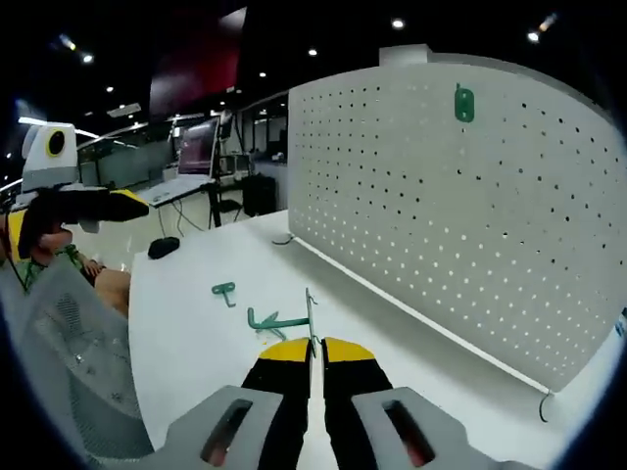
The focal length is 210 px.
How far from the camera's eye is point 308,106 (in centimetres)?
34.9

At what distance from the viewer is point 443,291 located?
9.86 inches

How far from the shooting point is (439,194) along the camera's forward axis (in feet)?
0.731

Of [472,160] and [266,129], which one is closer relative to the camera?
[472,160]

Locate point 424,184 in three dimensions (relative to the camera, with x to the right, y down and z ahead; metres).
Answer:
(0.140, -0.075, 0.235)

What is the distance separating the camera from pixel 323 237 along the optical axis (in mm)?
433

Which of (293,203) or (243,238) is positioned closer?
(293,203)

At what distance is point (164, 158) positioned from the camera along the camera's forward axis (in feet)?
13.164

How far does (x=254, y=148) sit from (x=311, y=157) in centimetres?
575.5

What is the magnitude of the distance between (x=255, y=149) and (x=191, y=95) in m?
5.369

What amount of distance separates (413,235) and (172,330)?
0.389m

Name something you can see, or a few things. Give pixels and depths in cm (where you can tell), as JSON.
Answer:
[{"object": "green hook assembly", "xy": [294, 322]}, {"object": "loose green hook", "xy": [225, 291], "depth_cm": 33.1}, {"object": "thin cable", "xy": [541, 403]}, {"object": "dark mouse", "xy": [163, 246], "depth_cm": 42.4}, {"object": "white pegboard mounting plate", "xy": [461, 225], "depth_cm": 20.9}, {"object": "grey mesh chair", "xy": [59, 362]}]

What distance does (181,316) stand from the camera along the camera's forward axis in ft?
0.885

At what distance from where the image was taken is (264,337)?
0.261m

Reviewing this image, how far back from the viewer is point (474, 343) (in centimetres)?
21.4

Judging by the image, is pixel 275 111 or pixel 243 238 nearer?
pixel 243 238

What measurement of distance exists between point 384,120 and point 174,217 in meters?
3.385

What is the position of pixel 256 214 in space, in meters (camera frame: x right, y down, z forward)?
(-0.809, -0.371, 2.675)
